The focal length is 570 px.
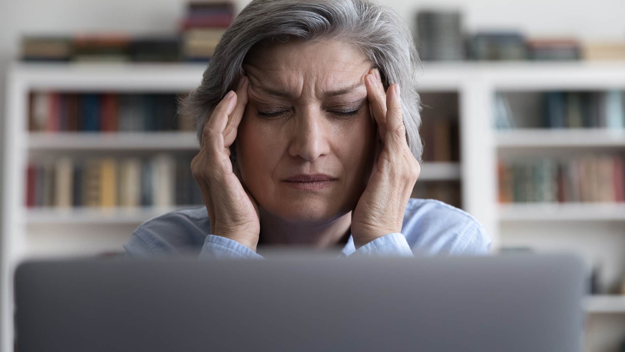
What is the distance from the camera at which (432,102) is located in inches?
128

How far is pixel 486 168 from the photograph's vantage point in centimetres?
299

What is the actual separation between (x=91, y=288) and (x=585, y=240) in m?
3.29

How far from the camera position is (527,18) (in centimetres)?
336

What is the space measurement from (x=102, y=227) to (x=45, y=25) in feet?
4.05

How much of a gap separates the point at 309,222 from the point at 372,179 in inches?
5.7

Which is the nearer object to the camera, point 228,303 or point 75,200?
point 228,303

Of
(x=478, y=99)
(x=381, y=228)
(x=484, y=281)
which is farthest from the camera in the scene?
(x=478, y=99)

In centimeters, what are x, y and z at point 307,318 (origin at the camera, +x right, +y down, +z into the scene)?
(0, 12, 47)

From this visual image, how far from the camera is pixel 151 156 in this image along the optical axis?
128 inches

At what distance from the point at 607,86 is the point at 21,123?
3.13m

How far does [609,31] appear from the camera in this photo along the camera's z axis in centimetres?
332

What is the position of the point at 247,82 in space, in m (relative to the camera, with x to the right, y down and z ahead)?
(-0.13, -0.18, 1.11)

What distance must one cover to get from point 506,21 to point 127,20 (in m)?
2.24

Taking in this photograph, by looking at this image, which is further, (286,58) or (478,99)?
(478,99)

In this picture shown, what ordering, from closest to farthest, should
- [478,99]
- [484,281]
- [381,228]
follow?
[484,281] < [381,228] < [478,99]

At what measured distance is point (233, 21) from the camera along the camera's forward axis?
1.14 m

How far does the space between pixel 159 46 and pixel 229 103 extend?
211 centimetres

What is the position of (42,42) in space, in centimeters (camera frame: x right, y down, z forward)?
(-145, -71, 303)

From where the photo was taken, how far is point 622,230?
10.6 ft

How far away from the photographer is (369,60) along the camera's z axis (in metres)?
1.13

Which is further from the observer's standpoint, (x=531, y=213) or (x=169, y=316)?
(x=531, y=213)

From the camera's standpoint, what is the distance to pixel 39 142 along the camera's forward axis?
3014 millimetres
